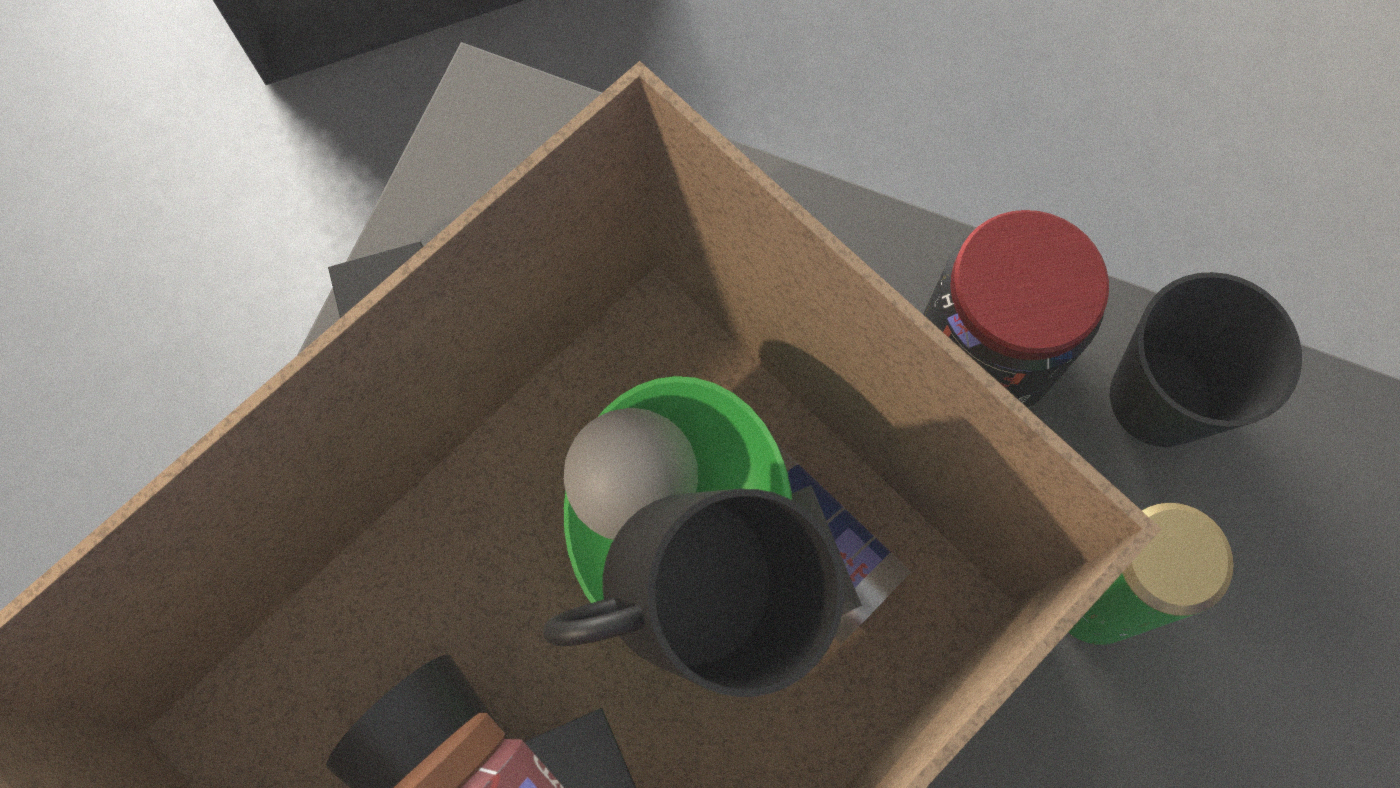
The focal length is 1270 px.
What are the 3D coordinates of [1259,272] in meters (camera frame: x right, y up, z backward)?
(0.779, 0.169, -1.769)

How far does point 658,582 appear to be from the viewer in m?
0.591

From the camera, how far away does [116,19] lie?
1892mm

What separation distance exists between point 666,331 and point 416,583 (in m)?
0.206

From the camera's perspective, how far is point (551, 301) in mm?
687

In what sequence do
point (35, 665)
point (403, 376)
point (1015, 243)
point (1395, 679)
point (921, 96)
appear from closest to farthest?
point (35, 665), point (403, 376), point (1015, 243), point (1395, 679), point (921, 96)

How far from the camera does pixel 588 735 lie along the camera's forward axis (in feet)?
1.937

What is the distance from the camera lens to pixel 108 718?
64.3 centimetres

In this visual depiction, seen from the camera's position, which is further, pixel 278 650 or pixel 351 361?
pixel 278 650

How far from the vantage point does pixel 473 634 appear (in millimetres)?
710

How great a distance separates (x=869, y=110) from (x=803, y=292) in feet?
4.275

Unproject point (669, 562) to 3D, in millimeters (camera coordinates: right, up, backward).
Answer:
(-14, -79, -593)

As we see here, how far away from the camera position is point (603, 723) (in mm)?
594

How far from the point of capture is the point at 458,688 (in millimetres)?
644

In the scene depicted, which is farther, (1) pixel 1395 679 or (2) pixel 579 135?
(1) pixel 1395 679

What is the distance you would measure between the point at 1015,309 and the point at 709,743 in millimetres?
284

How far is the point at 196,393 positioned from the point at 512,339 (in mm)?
1187
